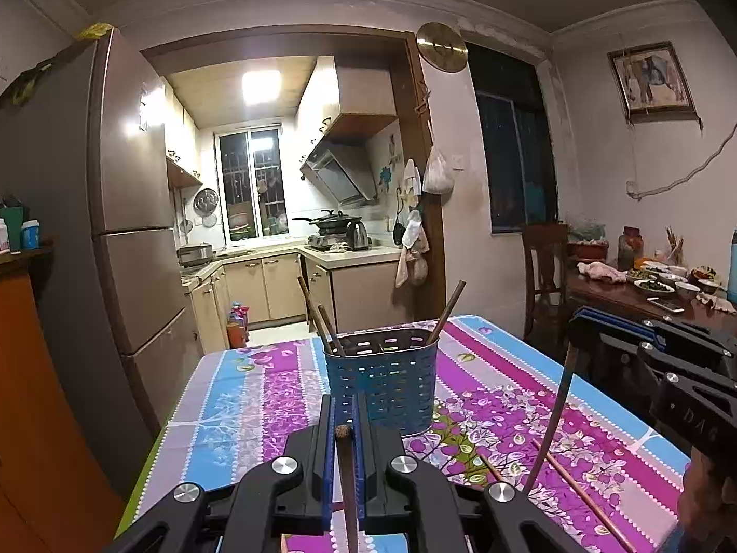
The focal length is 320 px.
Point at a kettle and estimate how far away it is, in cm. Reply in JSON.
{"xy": [358, 240], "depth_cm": 219.2}
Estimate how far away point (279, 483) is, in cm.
6.6
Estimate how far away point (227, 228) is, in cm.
338.1
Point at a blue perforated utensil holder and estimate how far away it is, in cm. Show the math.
Location: (390, 366)
Edge pixels: (329, 381), (435, 381)
Size in the image = 435 - 329 = 106 px
Real size ≈ 14.3 cm
Depth = focal length · real size / size in the image = 320 · 14.3 / 106 = 43.2 cm
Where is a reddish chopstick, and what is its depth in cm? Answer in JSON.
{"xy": [571, 481], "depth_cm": 28.0}
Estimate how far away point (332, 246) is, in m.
2.300
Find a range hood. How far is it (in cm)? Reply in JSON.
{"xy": [338, 169], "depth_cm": 240.7}
